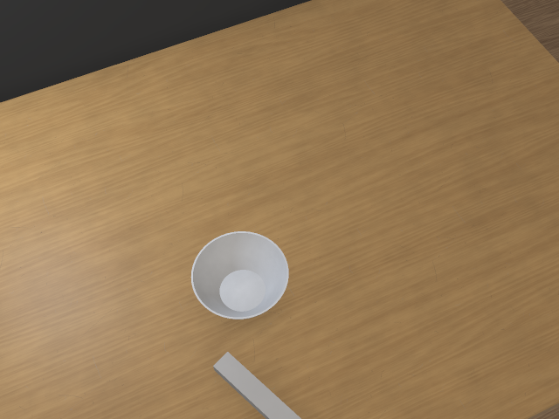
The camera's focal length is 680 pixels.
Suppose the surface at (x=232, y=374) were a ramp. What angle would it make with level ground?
1°
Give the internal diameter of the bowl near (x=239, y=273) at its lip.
133 millimetres
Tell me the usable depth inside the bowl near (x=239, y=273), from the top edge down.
55 millimetres
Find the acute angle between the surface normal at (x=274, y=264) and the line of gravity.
59°
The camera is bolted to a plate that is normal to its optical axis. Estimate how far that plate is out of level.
32°
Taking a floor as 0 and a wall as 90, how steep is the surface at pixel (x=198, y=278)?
63°
